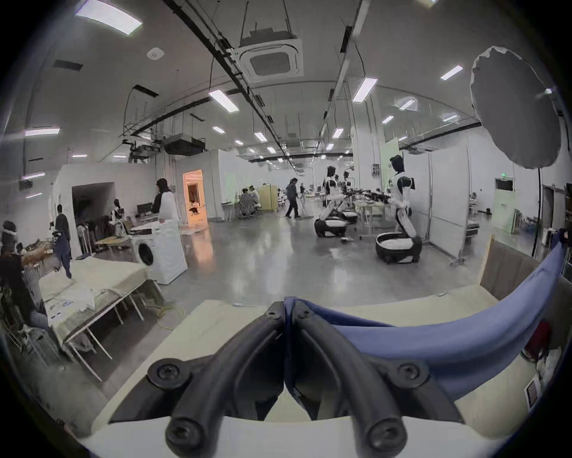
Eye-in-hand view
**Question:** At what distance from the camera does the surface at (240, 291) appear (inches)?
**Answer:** 73.8

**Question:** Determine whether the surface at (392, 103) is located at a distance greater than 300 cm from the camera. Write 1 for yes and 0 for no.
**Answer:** 1

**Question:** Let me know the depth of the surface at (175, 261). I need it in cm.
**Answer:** 213.6

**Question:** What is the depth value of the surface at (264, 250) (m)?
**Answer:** 3.186

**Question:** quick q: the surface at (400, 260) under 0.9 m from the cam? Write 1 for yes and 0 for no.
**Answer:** 0

